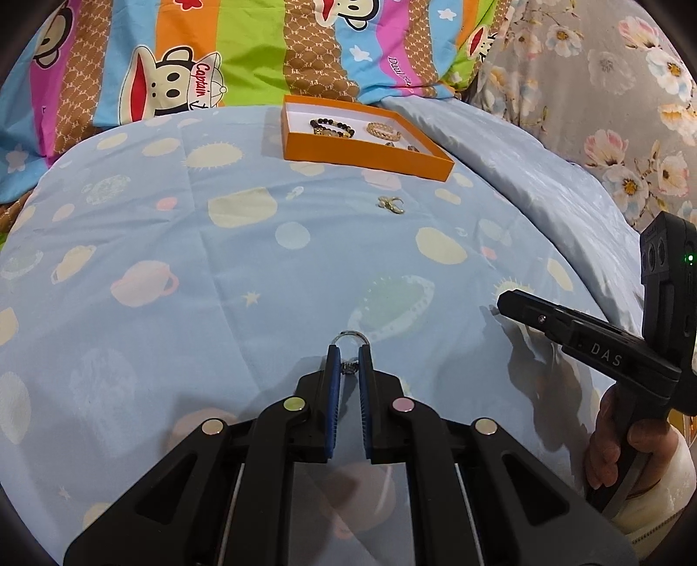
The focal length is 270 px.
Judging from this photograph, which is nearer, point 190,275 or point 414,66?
point 190,275

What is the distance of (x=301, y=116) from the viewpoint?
0.359 m

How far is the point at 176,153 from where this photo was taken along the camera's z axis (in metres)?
0.222

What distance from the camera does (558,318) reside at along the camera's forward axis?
126 mm

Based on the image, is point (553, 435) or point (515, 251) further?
point (515, 251)

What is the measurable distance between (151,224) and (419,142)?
367 millimetres

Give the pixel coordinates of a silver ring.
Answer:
(350, 335)

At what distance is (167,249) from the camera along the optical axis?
0.147m

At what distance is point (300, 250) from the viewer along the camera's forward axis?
0.174 m

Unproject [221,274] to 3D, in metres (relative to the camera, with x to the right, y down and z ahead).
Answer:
(-0.076, -0.005, 0.147)

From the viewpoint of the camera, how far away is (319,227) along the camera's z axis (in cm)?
19.3

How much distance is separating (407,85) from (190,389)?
30.15 inches

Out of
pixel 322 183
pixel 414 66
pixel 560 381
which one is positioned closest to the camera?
pixel 560 381

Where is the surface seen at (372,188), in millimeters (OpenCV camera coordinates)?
(24, -92, 251)

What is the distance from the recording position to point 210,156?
22.8 centimetres

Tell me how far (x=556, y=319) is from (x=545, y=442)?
8.8 cm

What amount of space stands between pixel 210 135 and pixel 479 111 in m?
0.964

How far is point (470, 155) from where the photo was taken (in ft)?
1.263
